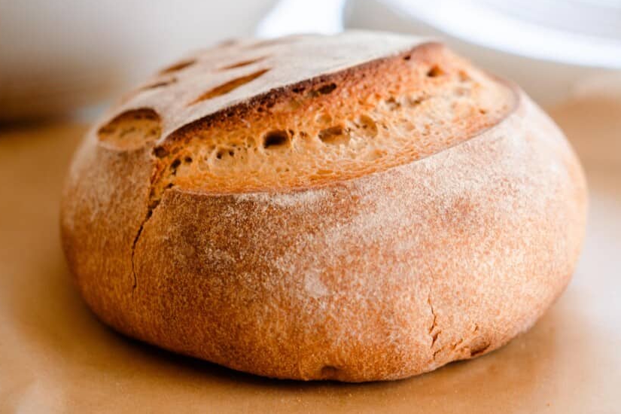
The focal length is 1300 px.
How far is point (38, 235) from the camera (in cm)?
64.3
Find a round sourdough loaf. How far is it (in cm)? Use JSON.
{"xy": [324, 209], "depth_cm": 51.2}
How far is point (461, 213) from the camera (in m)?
0.519
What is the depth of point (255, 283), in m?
0.507
